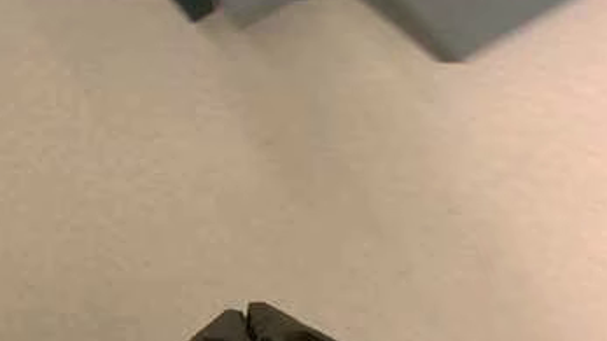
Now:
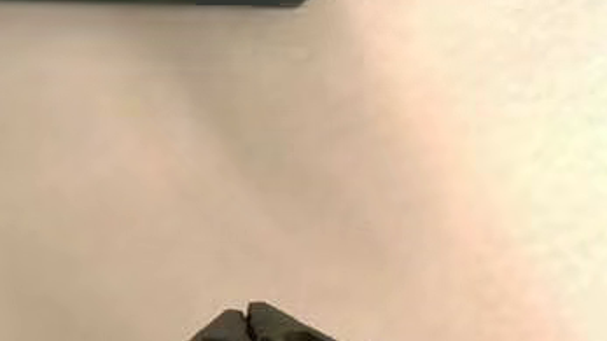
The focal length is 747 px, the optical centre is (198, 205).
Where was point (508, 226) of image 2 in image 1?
out of view
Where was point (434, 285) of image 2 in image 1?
out of view
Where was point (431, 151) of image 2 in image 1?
out of view
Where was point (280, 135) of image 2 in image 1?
out of view
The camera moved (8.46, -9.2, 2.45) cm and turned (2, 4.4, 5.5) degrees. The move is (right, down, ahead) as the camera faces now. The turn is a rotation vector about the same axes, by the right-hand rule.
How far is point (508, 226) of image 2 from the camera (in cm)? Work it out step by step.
In image 1: out of view, so can't triangulate
Depth ≈ 23.4 cm
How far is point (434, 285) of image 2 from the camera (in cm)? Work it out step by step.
In image 1: out of view, so can't triangulate
Depth ≈ 23.6 cm
